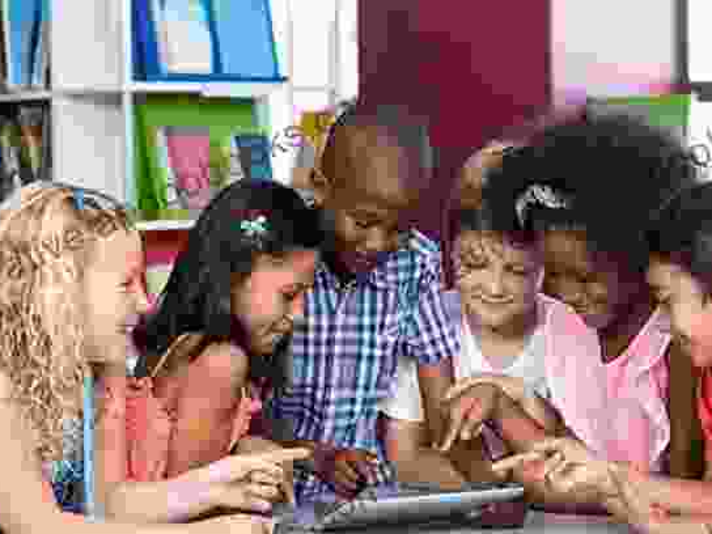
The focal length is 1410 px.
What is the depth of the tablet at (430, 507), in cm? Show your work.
Edge pixels: (315, 519), (524, 505)
Real size ~ 25.1 cm
Apparent size = sqrt((524 - 315)**2 + (519 - 505)**2) = 209 px
Distance from the camera = focal length * real size / apparent size = 1410 * 25.1 / 209 = 169.3 cm
